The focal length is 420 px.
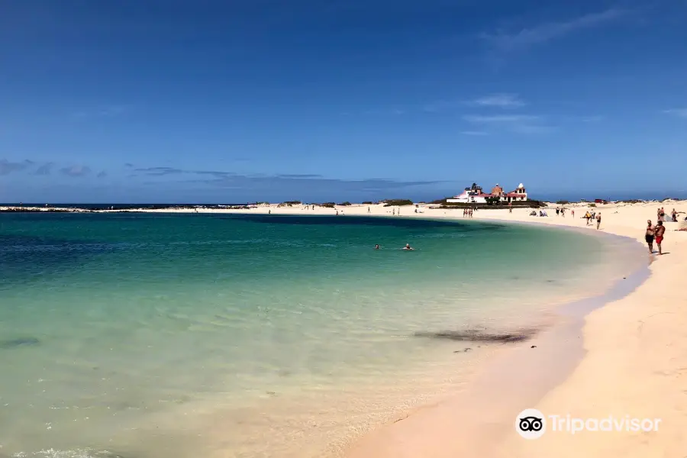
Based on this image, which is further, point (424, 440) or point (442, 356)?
point (442, 356)

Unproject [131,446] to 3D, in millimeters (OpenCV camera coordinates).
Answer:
(-2640, 2707, 5246)

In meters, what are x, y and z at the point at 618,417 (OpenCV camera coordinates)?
(3.47, 2.37, 5.31)

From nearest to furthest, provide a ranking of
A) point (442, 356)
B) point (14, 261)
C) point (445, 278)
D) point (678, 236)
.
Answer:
point (442, 356), point (445, 278), point (14, 261), point (678, 236)

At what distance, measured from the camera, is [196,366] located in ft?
25.6

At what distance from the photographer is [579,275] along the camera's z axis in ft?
57.7

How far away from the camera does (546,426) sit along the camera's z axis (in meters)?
5.30

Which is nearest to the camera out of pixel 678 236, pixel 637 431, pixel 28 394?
pixel 637 431

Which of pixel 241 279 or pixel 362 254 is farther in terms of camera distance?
pixel 362 254

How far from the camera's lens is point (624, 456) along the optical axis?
442cm

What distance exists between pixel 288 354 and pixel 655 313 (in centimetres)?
892

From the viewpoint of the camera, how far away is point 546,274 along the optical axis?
58.9 ft

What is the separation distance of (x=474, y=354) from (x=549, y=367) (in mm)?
1362

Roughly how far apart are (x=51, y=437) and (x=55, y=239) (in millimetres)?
42073

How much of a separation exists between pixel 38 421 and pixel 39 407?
46cm

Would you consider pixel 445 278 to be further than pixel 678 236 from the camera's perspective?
No

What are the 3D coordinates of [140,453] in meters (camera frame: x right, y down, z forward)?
(-2.46, 2.72, 5.11)

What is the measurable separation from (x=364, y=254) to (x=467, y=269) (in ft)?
27.1

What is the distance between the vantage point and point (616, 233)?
41.3 metres

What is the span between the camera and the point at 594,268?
63.5ft

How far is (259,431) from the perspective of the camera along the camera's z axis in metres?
5.55

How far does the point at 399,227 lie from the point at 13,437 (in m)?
58.6

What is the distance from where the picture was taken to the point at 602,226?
5044 centimetres
